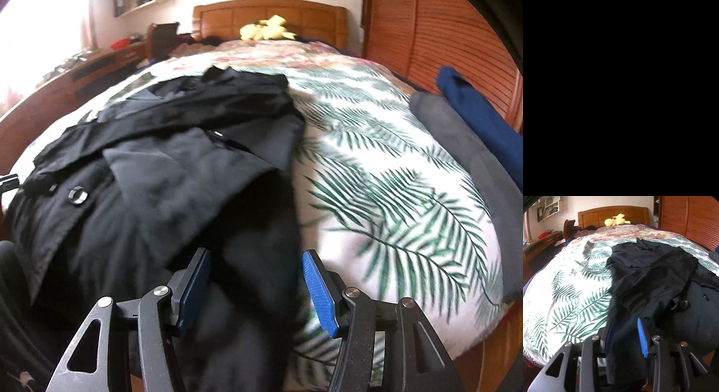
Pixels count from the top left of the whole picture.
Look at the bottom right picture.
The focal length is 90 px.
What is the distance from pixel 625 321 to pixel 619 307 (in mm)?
25

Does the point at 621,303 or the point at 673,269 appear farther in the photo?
the point at 673,269

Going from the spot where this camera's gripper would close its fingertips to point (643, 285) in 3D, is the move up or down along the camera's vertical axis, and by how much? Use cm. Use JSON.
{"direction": "up", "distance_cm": 5.5}

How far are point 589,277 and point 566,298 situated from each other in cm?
8.7

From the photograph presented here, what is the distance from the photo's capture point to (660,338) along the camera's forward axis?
0.228 feet

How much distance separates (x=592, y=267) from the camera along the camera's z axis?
0.33 m

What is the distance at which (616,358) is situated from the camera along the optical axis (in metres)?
0.11

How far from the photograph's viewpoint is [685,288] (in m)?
0.19

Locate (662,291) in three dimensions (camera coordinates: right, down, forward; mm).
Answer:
(82, -5, 174)

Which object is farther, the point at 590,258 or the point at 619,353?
the point at 590,258

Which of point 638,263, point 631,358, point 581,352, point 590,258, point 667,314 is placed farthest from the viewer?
point 590,258

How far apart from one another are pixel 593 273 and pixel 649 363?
26.9 centimetres

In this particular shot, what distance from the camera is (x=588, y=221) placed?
1313 millimetres

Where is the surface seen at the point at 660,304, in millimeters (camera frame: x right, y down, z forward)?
(65, 17, 142)

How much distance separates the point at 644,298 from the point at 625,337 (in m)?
0.08

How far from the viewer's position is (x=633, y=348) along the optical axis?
0.12 m

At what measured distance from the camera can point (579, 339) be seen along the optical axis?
13.2 cm

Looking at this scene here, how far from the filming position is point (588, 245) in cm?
55.0

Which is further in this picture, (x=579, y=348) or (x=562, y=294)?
(x=562, y=294)

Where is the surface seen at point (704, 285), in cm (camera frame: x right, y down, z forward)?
(25.5, -2.8, 19.6)

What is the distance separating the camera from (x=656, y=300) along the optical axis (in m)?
0.15

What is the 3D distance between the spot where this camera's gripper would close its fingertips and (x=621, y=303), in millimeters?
40

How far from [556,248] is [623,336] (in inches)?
63.22

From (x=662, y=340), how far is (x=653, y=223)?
2341mm

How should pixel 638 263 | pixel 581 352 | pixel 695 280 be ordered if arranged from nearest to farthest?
1. pixel 581 352
2. pixel 695 280
3. pixel 638 263

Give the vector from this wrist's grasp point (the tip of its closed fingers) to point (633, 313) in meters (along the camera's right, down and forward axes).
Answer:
(0.013, -0.005, 0.025)

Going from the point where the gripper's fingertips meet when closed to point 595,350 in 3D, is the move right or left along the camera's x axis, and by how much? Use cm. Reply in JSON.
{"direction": "left", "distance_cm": 2.8}
